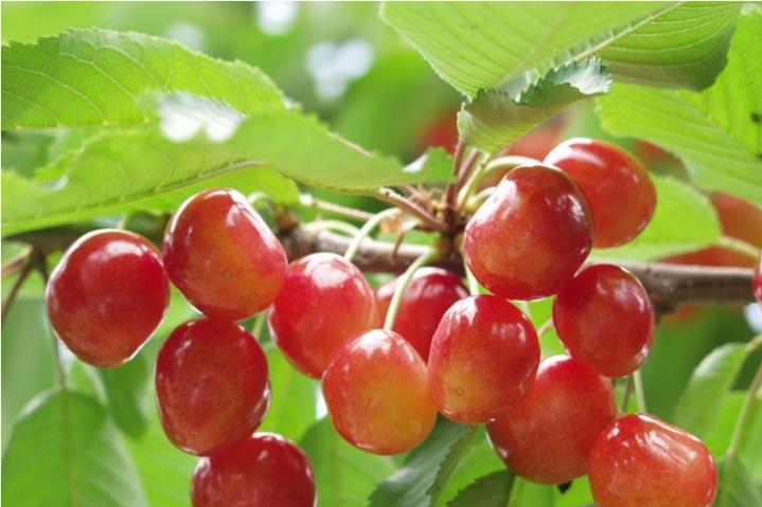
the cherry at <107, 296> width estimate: 22 mm.
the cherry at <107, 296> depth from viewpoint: 292 mm.
